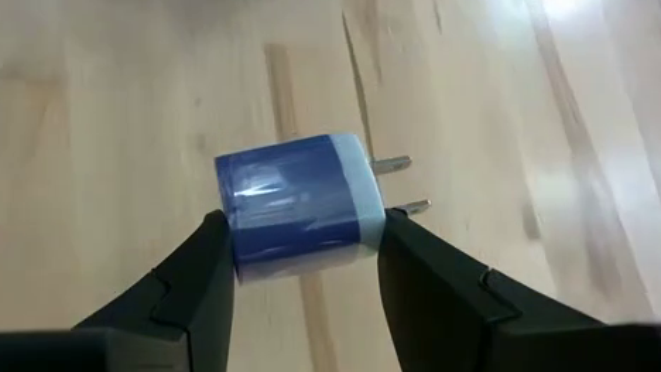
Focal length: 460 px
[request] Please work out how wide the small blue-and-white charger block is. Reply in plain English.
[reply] Looks like 0.033 m.
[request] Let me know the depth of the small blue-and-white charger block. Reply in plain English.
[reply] 0.101 m.
